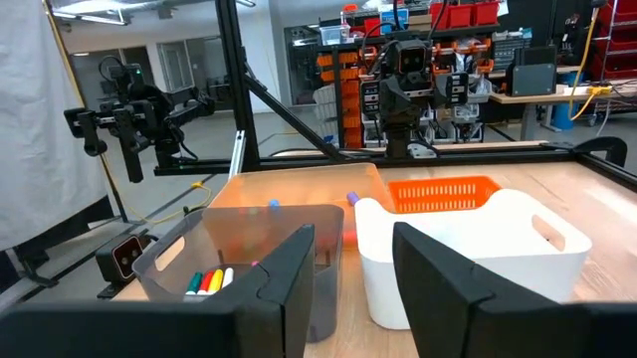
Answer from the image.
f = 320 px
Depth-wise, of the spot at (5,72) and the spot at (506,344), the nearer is the spot at (506,344).
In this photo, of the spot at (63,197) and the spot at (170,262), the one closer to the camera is the spot at (170,262).
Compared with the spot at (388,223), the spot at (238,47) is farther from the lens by 31.0cm.
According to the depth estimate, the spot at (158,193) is 308.0cm from the camera.
